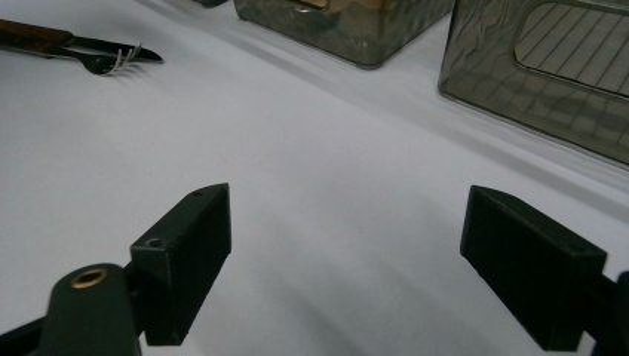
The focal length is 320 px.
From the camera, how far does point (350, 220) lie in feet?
0.469

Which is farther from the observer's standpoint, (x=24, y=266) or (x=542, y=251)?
(x=24, y=266)

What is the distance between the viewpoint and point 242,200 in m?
0.156

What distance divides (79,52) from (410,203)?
28.1 cm

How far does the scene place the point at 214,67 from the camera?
23.4cm

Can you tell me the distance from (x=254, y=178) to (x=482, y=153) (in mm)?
114

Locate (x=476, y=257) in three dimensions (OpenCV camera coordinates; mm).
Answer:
(45, 21, 88)

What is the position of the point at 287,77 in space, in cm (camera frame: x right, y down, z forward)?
(-1.8, -6.8, 21.6)

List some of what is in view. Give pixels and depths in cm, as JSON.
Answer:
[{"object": "fork", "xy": [112, 58], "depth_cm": 24.8}]

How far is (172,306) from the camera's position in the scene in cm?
6.2

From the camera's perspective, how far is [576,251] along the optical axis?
60mm

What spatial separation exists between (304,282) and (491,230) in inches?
2.86

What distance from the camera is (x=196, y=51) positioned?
0.251 m

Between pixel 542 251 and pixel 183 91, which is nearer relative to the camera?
pixel 542 251

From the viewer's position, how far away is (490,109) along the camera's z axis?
0.565ft

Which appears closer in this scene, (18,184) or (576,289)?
(576,289)

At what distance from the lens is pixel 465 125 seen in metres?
0.171

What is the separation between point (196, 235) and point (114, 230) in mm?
107
